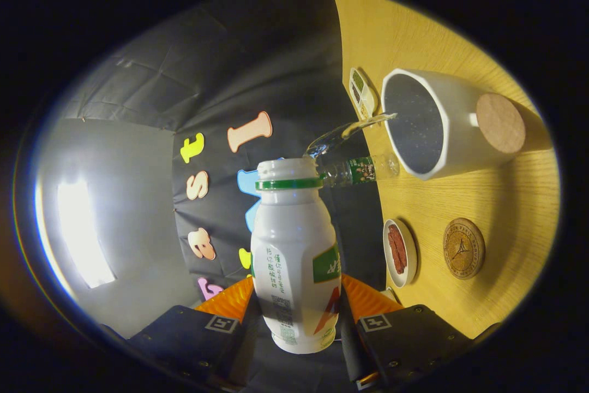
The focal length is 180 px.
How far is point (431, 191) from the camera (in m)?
0.226
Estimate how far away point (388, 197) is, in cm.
48.3
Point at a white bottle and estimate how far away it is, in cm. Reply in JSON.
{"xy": [294, 257], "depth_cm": 8.2}
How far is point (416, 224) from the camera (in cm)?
29.9
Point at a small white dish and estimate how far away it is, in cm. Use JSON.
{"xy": [400, 252], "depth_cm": 35.4}
